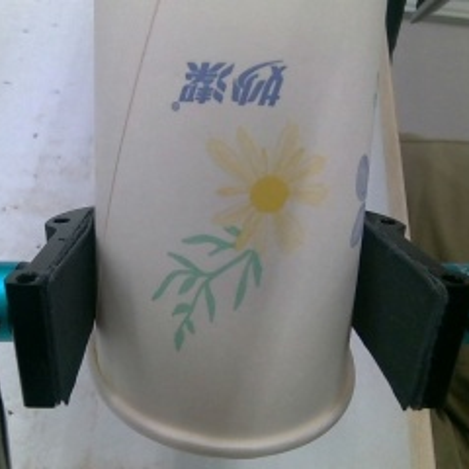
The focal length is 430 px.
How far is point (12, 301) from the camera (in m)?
0.074
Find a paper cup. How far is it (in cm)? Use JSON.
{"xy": [237, 79], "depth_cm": 7.1}
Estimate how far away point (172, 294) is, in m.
0.081
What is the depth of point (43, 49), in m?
0.269
